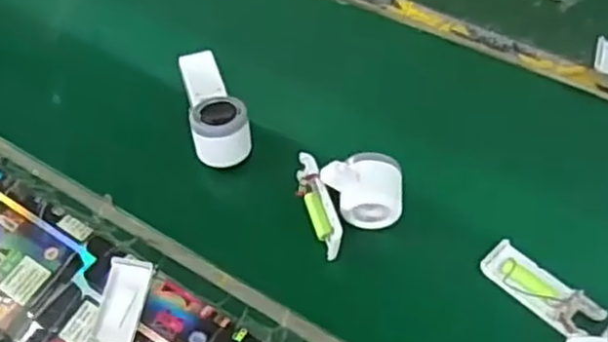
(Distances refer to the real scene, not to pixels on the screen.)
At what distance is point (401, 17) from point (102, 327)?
51.2cm

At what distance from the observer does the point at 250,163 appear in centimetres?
74.5

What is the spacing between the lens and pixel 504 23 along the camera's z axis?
0.86 metres

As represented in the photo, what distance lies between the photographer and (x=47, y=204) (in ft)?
2.29

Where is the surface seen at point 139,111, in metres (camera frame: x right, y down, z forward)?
(-0.215, -0.078, 0.911)

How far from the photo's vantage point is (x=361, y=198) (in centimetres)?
67.0

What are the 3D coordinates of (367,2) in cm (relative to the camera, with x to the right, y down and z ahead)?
(7.8, -21.2, 89.3)

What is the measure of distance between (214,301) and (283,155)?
0.592 ft

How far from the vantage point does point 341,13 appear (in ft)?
2.94

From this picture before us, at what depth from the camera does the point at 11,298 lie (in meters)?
0.64

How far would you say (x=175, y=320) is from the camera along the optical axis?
0.62m

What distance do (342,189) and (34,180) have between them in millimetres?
318

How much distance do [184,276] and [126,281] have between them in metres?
0.05

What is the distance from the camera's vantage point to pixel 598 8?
2.862ft

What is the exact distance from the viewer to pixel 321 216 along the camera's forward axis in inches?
27.06

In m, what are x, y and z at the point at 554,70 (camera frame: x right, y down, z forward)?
(0.280, -0.114, 0.819)

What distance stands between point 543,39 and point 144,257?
516mm
